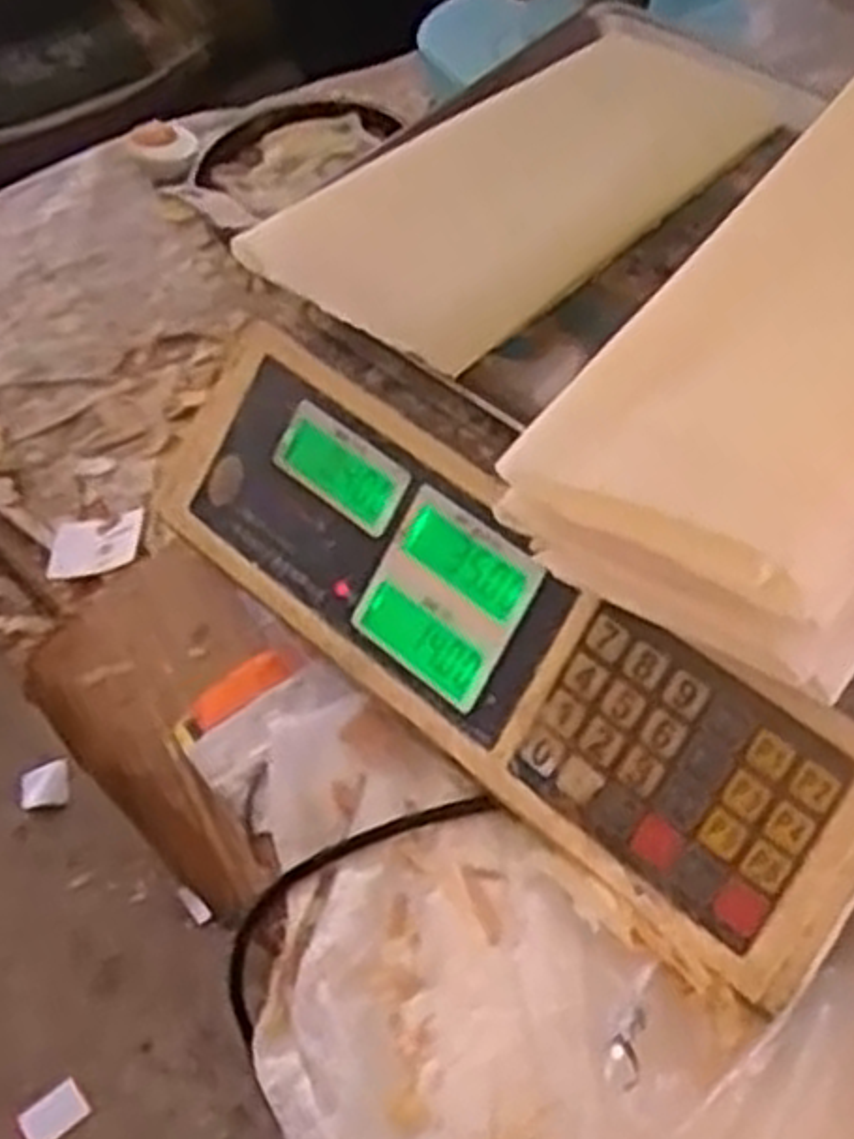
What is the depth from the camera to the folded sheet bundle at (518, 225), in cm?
53.3
